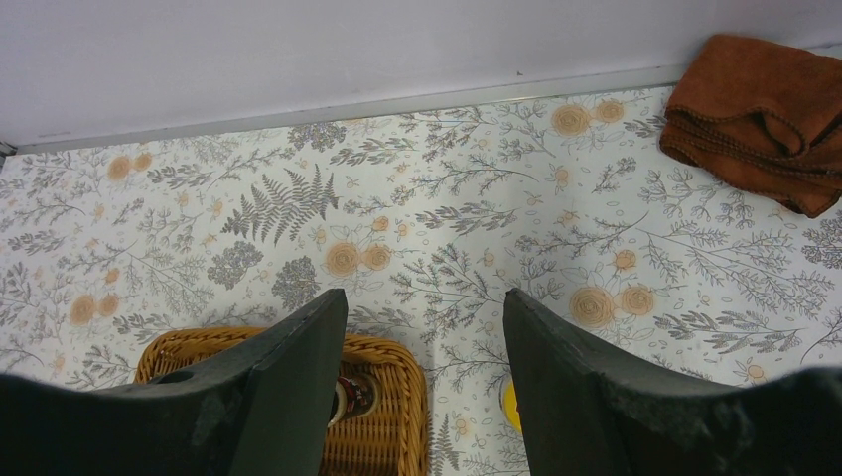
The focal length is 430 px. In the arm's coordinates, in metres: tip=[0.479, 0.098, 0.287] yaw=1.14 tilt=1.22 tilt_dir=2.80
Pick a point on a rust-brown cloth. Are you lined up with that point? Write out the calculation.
Rust-brown cloth: at (753, 128)
Spot straight below the gripper: (497, 357)
Offset right in the picture ≈ 0.241 m
Offset up in the picture ≈ 0.189 m
Picture right, in the arm's axes = (cos(yaw), sin(yaw)) = (cos(1.14), sin(1.14)) = (0.418, 0.909)
Picture up, in the arm's axes = (-sin(yaw), cos(yaw)) = (-0.909, 0.418)
Move = offset right · picture right + offset up · picture up = 0.241 · (0.418, 0.909) + 0.189 · (-0.909, 0.418) = (-0.071, 0.298) m
Target = tip + move = (0.479, 0.098) + (-0.071, 0.298) = (0.408, 0.396) m
Length of the move = √((-0.071)² + 0.298²) = 0.306 m
Lined up (within 0.02 m)? 0.306 ≥ 0.02, so no
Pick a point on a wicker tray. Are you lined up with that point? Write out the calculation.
Wicker tray: at (375, 443)
Spot straight below the gripper: (497, 357)
Offset right in the picture ≈ -0.117 m
Offset up in the picture ≈ -0.077 m
Picture right, in the arm's axes = (cos(yaw), sin(yaw)) = (cos(1.14), sin(1.14)) = (0.418, 0.909)
Picture up, in the arm's axes = (-sin(yaw), cos(yaw)) = (-0.909, 0.418)
Move = offset right · picture right + offset up · picture up = -0.117 · (0.418, 0.909) + (-0.077) · (-0.909, 0.418) = (0.021, -0.139) m
Target = tip + move = (0.479, 0.098) + (0.021, -0.139) = (0.500, -0.041) m
Length of the move = √(0.021² + (-0.139)²) = 0.141 m
Lined up (within 0.02 m)? 0.141 ≥ 0.02, so no
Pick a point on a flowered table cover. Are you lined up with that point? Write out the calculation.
Flowered table cover: at (434, 208)
Spot straight below the gripper: (497, 357)
Offset right in the picture ≈ -0.059 m
Offset up in the picture ≈ 0.159 m
Picture right, in the arm's axes = (cos(yaw), sin(yaw)) = (cos(1.14), sin(1.14)) = (0.418, 0.909)
Picture up, in the arm's axes = (-sin(yaw), cos(yaw)) = (-0.909, 0.418)
Move = offset right · picture right + offset up · picture up = -0.059 · (0.418, 0.909) + 0.159 · (-0.909, 0.418) = (-0.169, 0.013) m
Target = tip + move = (0.479, 0.098) + (-0.169, 0.013) = (0.310, 0.111) m
Length of the move = √((-0.169)² + 0.013²) = 0.169 m
Lined up (within 0.02 m)? 0.169 ≥ 0.02, so no
